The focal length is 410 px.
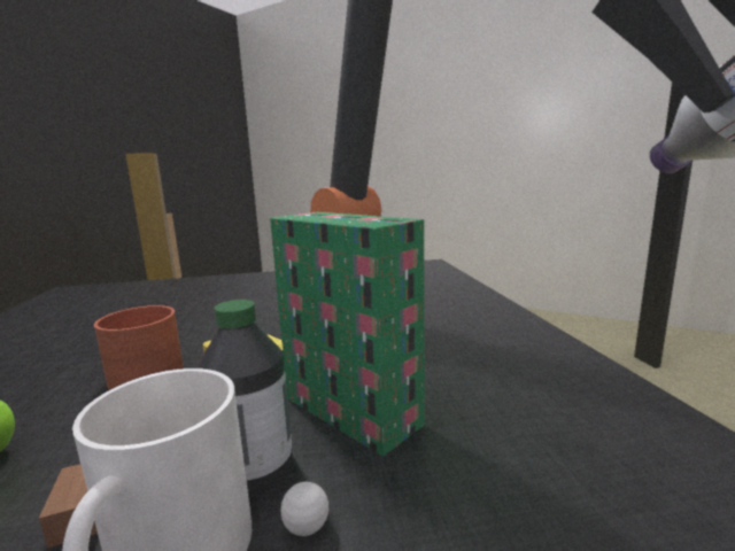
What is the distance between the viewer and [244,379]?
11.91 inches

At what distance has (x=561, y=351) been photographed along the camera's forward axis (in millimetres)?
555

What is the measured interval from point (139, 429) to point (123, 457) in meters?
0.085

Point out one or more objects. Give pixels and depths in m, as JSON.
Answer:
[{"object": "ball", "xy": [304, 509], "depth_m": 0.277}, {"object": "box", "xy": [354, 321], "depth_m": 0.355}, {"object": "mug", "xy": [138, 343], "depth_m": 0.479}, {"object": "bottle", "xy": [254, 392], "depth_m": 0.308}]

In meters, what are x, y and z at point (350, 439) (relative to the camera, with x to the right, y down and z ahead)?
(-0.016, 0.156, 0.391)

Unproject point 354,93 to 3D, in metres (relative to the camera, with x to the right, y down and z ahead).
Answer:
(-0.017, -0.232, 0.523)

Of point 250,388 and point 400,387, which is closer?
point 250,388

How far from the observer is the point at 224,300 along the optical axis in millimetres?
840

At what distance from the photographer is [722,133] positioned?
0.948 ft

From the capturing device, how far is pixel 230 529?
0.260 m

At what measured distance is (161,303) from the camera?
83.2 cm

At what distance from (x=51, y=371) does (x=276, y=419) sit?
42.0 centimetres

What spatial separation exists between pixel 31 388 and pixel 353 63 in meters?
0.567

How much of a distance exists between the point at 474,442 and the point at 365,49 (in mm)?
459

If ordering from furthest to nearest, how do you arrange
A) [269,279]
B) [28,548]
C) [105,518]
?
[269,279], [28,548], [105,518]

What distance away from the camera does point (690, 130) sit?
0.306 meters

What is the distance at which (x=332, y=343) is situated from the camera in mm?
383
